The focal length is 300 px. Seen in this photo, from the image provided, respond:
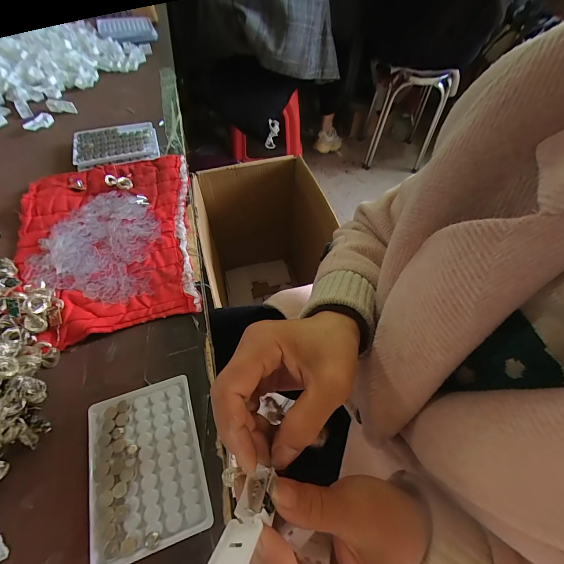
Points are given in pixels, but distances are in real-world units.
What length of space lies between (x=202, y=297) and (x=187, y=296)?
0.056 ft

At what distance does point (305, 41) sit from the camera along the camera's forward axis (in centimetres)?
106.2

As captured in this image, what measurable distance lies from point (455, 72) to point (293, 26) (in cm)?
79.9

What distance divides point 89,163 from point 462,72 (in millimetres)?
1602

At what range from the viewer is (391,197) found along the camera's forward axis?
34.6 cm

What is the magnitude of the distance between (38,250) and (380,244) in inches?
16.84

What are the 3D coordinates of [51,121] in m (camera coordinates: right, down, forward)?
(-0.445, -0.309, 0.575)

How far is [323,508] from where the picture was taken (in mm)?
165

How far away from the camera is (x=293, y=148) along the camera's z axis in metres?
1.453

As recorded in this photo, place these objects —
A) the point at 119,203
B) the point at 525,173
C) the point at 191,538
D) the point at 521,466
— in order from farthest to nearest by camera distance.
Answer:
the point at 119,203, the point at 191,538, the point at 525,173, the point at 521,466

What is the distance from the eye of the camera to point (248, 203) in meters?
0.994

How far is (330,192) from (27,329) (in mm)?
1425

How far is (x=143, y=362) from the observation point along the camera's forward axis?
0.319m

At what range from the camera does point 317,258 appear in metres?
1.301

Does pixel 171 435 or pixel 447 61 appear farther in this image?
pixel 447 61

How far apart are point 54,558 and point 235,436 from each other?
8.67 inches

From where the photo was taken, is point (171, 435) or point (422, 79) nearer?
point (171, 435)

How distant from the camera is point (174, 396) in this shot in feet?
0.982

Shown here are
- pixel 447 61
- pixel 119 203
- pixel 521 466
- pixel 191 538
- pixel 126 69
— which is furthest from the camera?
pixel 447 61

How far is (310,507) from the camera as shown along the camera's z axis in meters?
0.163

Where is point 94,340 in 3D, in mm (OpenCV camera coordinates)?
(-208, 65, 330)

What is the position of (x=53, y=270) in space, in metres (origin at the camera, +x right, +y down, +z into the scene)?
(-0.286, -0.015, 0.374)

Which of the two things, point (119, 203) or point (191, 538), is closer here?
point (191, 538)
